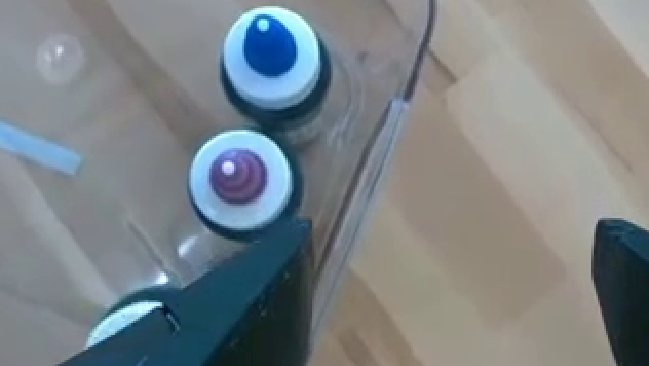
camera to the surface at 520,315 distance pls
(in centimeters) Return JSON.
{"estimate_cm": 28.3}
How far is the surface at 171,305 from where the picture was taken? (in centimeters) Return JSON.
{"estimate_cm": 7.9}
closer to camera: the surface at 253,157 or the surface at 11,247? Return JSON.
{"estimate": "surface at 253,157"}
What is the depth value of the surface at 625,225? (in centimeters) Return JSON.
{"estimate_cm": 9.8}
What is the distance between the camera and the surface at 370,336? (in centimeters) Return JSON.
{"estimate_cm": 28.2}
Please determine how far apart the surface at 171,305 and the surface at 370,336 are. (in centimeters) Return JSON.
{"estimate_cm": 21.2}
